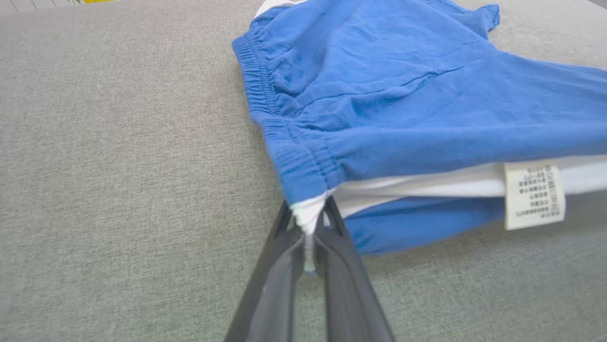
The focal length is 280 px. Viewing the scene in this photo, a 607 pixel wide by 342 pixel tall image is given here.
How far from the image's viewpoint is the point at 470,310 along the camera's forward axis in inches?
5.81

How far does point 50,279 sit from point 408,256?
0.190m

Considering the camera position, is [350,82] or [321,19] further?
[321,19]

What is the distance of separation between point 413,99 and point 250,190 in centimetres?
13.9

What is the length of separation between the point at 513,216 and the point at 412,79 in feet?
0.445

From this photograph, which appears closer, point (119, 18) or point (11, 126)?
point (11, 126)

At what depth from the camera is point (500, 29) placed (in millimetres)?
323

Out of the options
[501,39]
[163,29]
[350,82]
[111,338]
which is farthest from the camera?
[501,39]

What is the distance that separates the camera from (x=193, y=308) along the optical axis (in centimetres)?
13.3

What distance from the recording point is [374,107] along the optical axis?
0.199 metres

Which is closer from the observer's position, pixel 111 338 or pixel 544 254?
pixel 111 338

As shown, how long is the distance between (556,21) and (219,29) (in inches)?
16.29

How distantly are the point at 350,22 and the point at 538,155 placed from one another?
0.205 m

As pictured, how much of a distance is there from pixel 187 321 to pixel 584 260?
0.227 metres

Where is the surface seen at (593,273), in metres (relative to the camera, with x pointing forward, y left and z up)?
(0.160, -0.170, -0.060)

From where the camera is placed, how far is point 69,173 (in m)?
0.168

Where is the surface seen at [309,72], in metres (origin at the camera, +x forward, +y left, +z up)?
(0.228, -0.004, 0.079)

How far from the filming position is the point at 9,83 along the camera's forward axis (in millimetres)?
218

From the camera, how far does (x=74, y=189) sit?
0.534 feet

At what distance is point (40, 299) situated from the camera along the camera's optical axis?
0.129 m

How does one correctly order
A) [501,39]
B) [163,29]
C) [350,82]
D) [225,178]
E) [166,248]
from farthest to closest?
[501,39] > [163,29] > [350,82] > [225,178] > [166,248]

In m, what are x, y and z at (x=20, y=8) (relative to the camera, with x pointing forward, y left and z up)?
(0.702, 0.762, 0.439)

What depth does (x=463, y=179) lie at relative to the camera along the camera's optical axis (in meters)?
0.127
